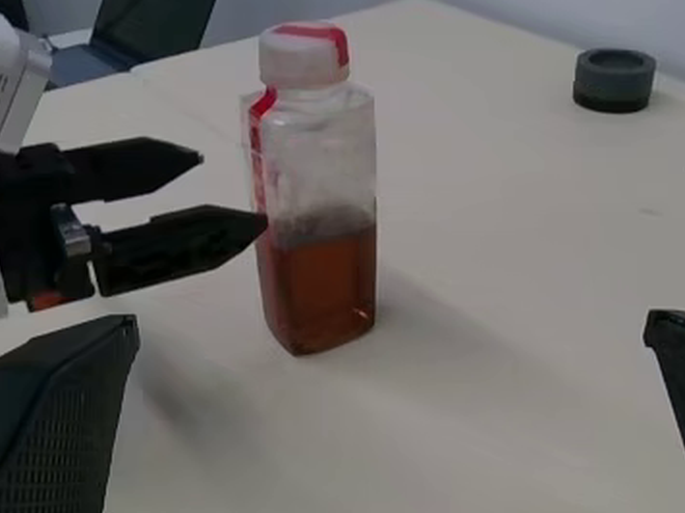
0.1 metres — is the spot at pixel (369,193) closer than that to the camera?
no
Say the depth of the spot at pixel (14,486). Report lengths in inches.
About 2.5 inches.
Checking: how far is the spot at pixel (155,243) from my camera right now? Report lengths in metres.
0.305 metres.
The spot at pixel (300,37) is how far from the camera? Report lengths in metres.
0.312 metres from the camera.
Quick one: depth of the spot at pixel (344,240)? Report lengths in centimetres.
Somewhere near 35.0 centimetres.
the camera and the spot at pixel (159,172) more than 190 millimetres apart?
yes
